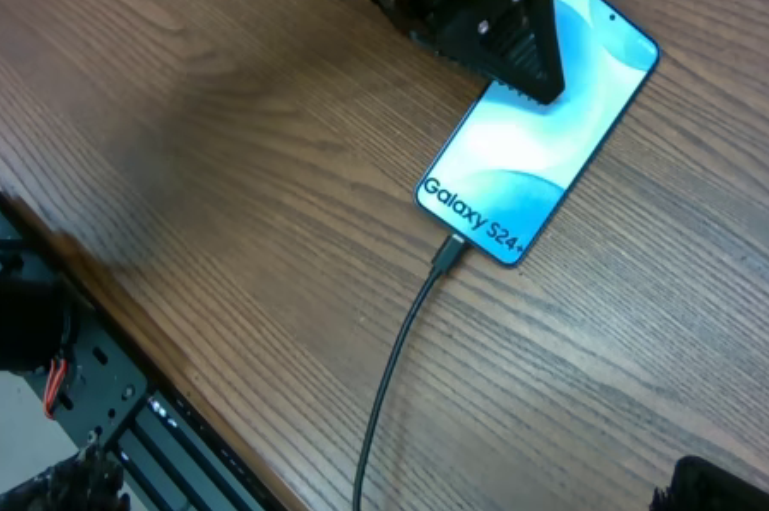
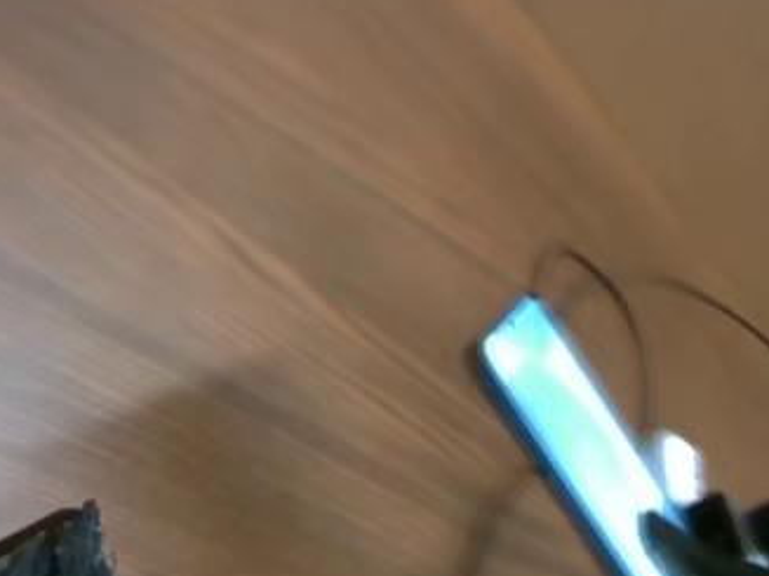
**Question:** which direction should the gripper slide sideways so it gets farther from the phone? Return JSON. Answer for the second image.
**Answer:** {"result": "left"}

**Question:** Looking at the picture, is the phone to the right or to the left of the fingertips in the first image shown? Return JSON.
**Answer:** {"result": "right"}

